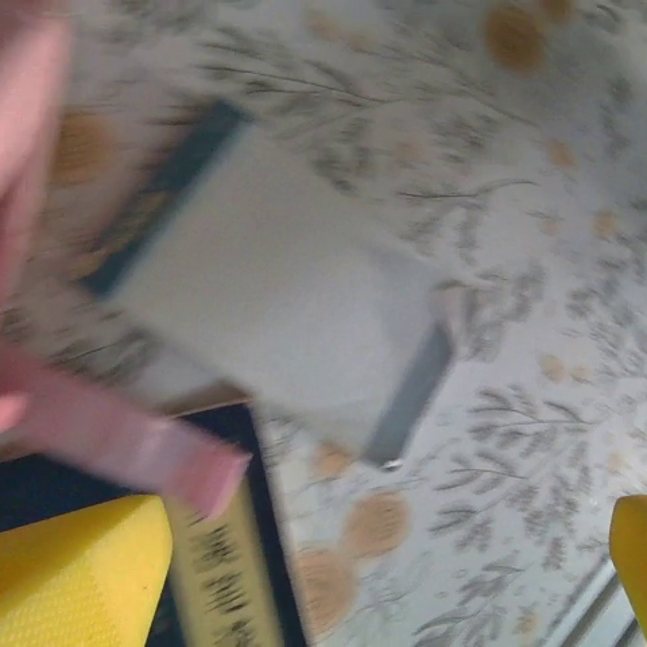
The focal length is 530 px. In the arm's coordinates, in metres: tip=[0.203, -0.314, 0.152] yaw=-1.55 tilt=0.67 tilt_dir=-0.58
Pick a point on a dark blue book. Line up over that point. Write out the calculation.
Dark blue book: pixel (228, 592)
Going straight down, the gripper lands at: (271, 433)
Gap right in the picture: about -0.018 m
Gap up in the picture: about -0.058 m
Picture right, in the arm's axes = (cos(yaw), sin(yaw)) = (cos(-1.55), sin(-1.55)) = (0.021, -1.000)
Picture up, in the arm's axes = (-sin(yaw), cos(yaw)) = (1.000, 0.021)
Move = gap right * picture right + gap up * picture up = -0.018 * (0.021, -1.000) + (-0.058) * (1.000, 0.021) = (-0.058, 0.017) m
New position = tip + move = (0.203, -0.314) + (-0.058, 0.017) = (0.145, -0.297) m
Distance to move = sqrt((-0.058)^2 + 0.017^2) = 0.060 m
Lined up before the move (within 0.02 m)? 0.060 >= 0.02, so no
